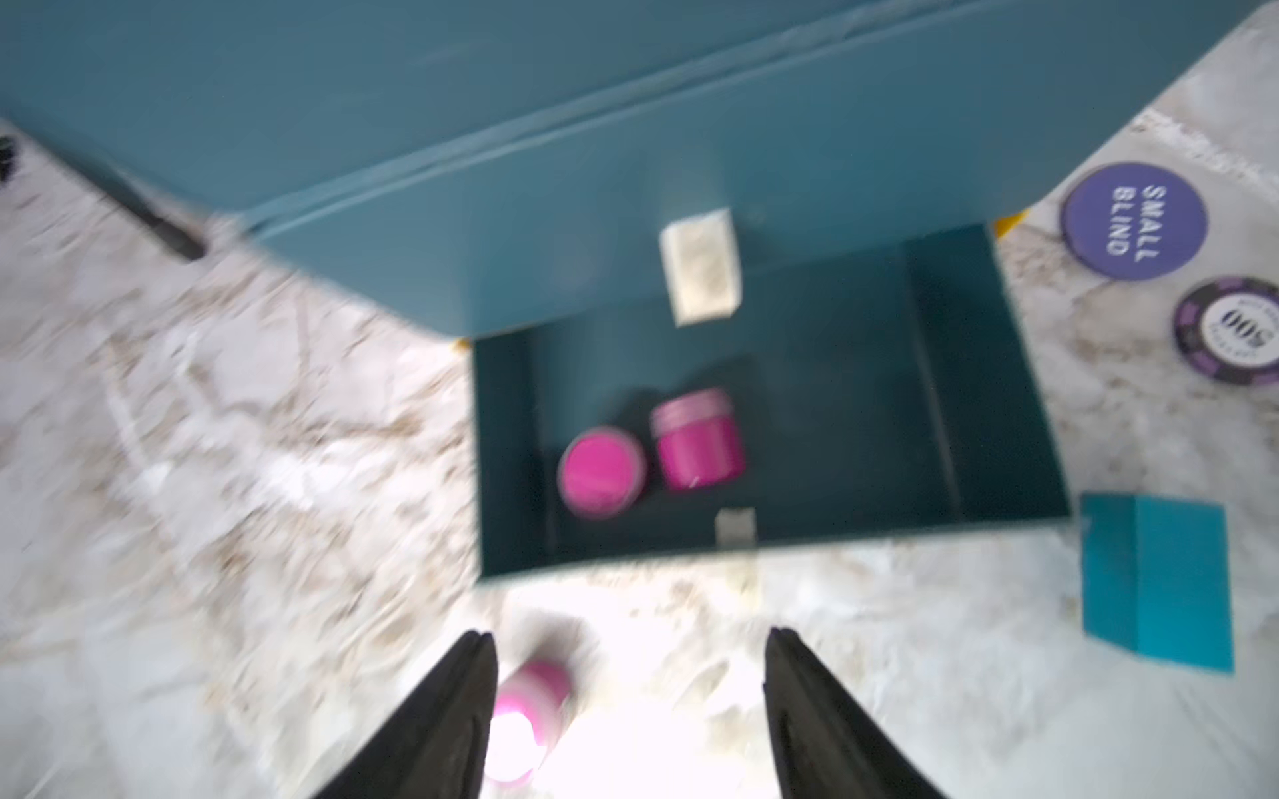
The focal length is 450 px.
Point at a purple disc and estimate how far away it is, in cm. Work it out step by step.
Pixel: (1134, 218)
Edge pixels: (1134, 162), (1134, 279)
Size in the image = 279 − 162 = 117 px
Real size ≈ 4.8 cm
Depth = focal length × real size / size in the image = 450 × 4.8 / 117 = 18.5 cm
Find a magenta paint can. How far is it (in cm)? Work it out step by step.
Pixel: (695, 425)
Edge pixels: (657, 450), (738, 429)
Size in the image = √((738 − 657)² + (450 − 429)²) = 84 px
Real size ≈ 3.4 cm
Depth = focal length × real size / size in the image = 450 × 3.4 / 84 = 18.2 cm
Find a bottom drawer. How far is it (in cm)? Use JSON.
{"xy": [868, 359], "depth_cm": 20.1}
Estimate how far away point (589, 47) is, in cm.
6.1
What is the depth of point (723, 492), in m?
0.206
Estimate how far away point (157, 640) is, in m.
0.264
